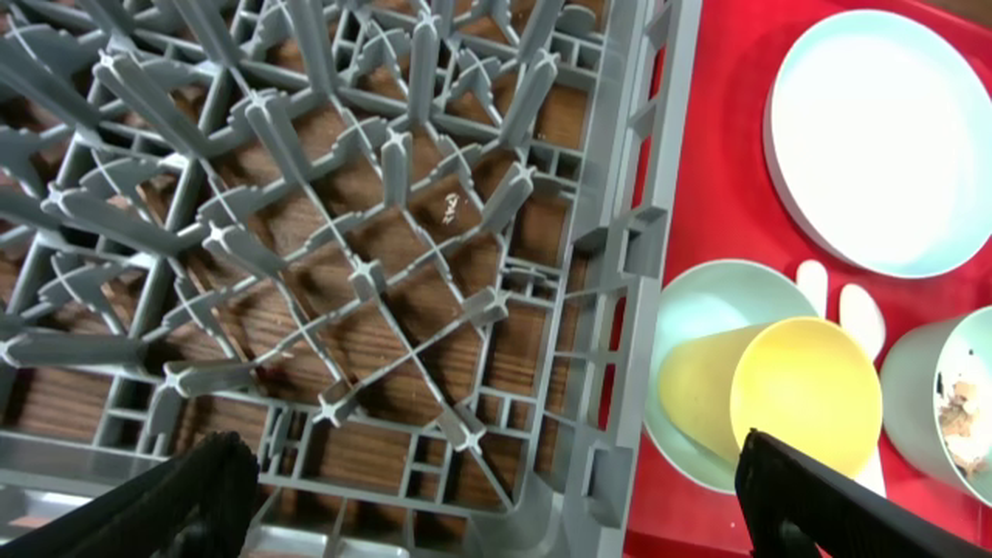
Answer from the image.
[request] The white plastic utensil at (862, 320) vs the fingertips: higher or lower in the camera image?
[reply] The white plastic utensil at (862, 320) is higher in the camera image.
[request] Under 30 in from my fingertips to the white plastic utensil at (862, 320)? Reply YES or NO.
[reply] YES
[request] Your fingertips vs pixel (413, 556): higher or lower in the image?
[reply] In the image, the fingertips appear higher than pixel (413, 556).
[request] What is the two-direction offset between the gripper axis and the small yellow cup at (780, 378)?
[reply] Aligning the claw with the small yellow cup at (780, 378) in the gripper's own frame takes 13.8 cm to the right and 7.7 cm down.
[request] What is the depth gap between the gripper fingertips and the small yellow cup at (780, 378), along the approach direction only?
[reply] The small yellow cup at (780, 378) is 12.7 cm ahead.
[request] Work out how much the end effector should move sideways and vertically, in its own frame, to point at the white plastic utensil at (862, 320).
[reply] The sideways and vertical offset from the gripper's axis to the white plastic utensil at (862, 320) is 23.6 cm to the right and 9.2 cm down.
